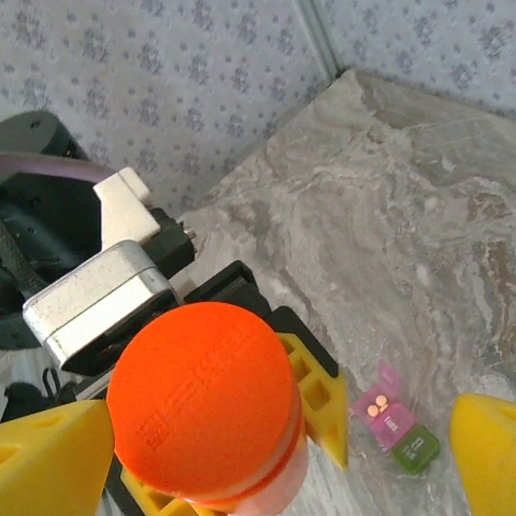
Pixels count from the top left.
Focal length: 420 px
**Question:** Does the pink cube at [384, 409] lie left or right of the jaws?
**Answer:** right

**Question:** What distance is the green cube at [416, 448] from the robot's fingertips in centimetres?
**Answer:** 34.7

